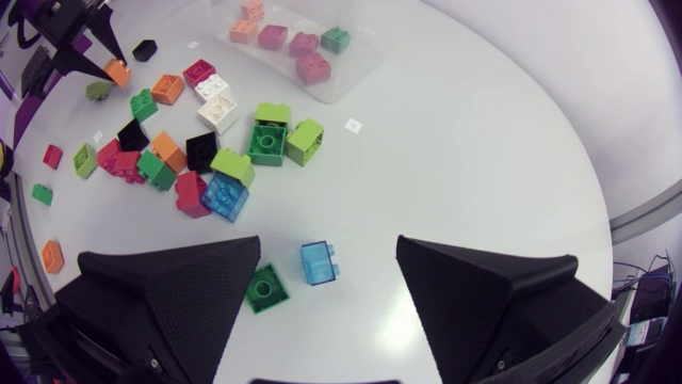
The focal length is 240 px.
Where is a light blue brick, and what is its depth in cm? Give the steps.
Location: (318, 261)
Endpoints: (302, 266), (332, 260)
Apparent span = sqrt((332 - 302)^2 + (266 - 260)^2) = 31 px
True span: about 2.3 cm
Depth = focal length * true span / apparent span = 240 * 2.3 / 31 = 17.8 cm
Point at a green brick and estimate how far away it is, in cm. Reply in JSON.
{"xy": [266, 288], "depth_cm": 17.3}
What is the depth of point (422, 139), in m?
0.264
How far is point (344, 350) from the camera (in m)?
0.171
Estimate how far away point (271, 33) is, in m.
0.229
